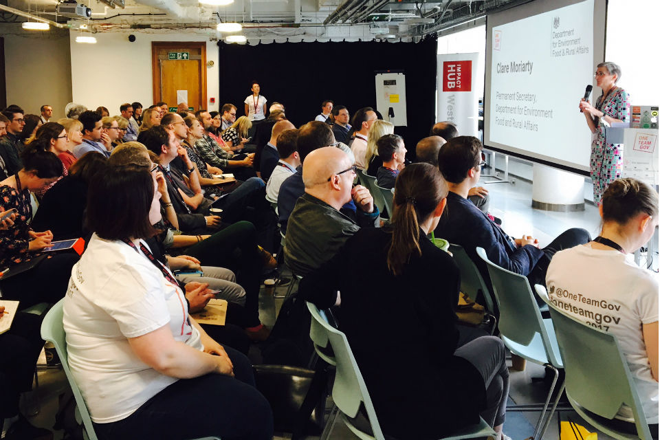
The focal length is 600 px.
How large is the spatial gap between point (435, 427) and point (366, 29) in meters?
14.8

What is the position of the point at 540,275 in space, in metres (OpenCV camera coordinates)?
(1.10, 0.29, 3.17)

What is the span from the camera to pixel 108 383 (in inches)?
70.1

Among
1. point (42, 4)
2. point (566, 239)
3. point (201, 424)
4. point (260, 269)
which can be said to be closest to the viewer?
point (201, 424)

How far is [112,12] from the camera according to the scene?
14.8 meters

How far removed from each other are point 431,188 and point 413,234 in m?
0.26

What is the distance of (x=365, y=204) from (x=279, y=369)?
115 cm

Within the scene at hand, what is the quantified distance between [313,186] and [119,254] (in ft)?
4.09

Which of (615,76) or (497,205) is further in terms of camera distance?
(497,205)

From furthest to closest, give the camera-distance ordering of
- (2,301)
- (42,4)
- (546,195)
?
(42,4) → (546,195) → (2,301)

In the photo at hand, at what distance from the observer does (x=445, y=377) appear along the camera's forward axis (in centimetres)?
193

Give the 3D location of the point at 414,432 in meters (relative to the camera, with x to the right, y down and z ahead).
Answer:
(0.26, 0.66, 1.86)

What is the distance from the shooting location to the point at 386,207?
5070 millimetres

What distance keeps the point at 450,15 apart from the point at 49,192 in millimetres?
9364

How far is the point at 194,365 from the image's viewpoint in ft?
6.19

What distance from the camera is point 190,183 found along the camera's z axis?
523cm

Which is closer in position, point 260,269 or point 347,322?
point 347,322

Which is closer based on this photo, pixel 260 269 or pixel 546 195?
pixel 260 269

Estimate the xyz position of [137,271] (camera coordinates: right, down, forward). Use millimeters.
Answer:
(-559, 148, 1752)

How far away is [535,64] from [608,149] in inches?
89.0

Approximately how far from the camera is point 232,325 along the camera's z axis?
2.78m

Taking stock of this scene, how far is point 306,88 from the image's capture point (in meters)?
15.2

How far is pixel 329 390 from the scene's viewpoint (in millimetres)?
3094
